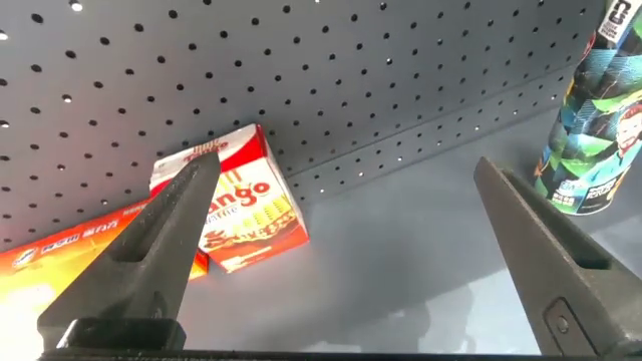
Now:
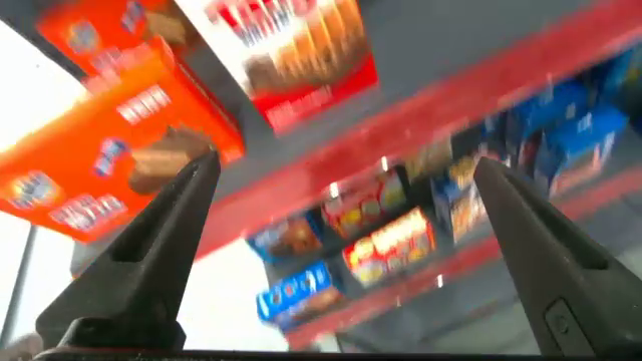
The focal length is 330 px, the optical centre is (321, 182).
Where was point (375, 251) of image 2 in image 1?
out of view
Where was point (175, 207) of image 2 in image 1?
on the gripper
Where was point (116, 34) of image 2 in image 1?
hidden
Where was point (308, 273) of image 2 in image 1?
out of view
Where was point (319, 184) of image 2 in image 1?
out of view
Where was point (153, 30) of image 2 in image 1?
hidden
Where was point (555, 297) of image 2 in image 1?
on the gripper
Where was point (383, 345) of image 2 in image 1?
out of view
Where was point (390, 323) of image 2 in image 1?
out of view
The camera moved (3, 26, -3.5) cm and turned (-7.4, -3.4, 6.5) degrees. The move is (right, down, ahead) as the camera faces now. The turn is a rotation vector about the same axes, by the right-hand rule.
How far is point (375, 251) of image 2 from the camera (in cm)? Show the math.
Match in image 1: out of view, so can't triangulate
Depth ≈ 56.6 cm
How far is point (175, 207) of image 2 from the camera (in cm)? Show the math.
Match in image 1: it moves with the camera, so can't triangulate
Depth ≈ 9.4 cm
